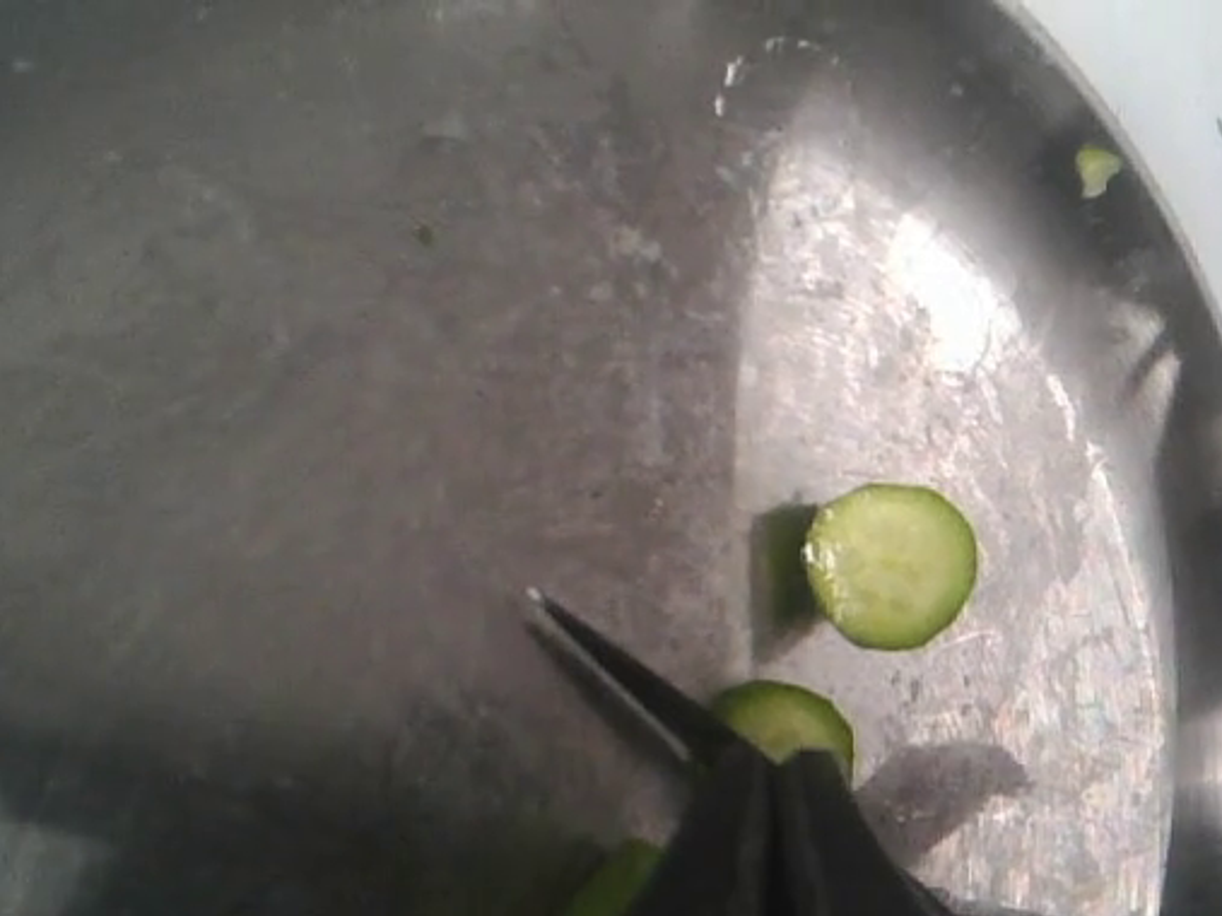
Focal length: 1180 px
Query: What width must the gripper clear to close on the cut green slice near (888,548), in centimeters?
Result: approx. 2.5 cm
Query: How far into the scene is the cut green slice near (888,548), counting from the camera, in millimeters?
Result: approx. 160 mm
